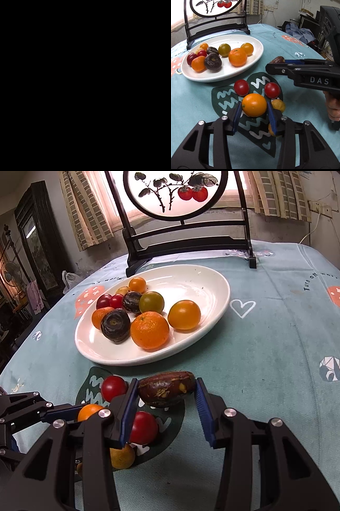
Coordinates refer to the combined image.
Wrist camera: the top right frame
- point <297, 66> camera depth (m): 0.08
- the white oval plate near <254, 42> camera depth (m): 0.25
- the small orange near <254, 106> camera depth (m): 0.11
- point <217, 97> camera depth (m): 0.14
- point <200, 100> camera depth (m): 0.13
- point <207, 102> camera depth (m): 0.13
